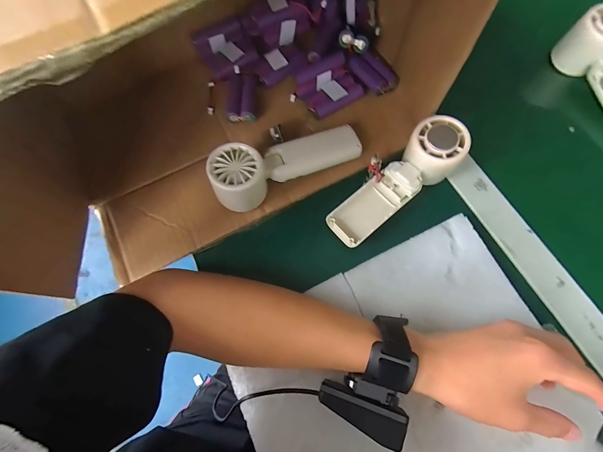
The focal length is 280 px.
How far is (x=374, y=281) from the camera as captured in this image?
28.7 cm

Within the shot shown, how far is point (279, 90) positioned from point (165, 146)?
204mm

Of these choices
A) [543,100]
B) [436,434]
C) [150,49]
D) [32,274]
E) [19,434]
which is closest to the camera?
[19,434]

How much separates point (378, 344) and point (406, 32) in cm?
32.9

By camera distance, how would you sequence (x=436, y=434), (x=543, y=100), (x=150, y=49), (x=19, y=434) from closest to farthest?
(x=19, y=434), (x=436, y=434), (x=150, y=49), (x=543, y=100)

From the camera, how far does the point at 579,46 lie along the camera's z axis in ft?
1.148

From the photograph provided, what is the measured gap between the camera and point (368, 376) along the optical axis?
212 millimetres

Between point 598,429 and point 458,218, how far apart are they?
20.7cm

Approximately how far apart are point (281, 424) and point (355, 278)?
0.149 metres

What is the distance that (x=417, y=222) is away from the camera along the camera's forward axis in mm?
321

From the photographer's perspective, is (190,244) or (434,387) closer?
(434,387)

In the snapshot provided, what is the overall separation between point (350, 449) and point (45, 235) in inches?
13.65

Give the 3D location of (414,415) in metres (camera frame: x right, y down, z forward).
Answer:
(0.100, 0.168, 0.251)

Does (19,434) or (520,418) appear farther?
(520,418)

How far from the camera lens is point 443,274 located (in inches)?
11.26

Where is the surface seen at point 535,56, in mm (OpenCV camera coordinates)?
(342, -248, 414)

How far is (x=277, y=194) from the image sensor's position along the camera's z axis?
1.049ft

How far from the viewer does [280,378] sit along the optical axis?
0.267 meters

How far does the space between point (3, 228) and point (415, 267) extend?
1.184 ft

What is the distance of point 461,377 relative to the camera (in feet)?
0.673

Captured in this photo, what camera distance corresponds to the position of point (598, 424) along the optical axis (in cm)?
24.0

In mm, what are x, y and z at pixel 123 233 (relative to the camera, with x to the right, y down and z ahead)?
(-202, 8, 322)
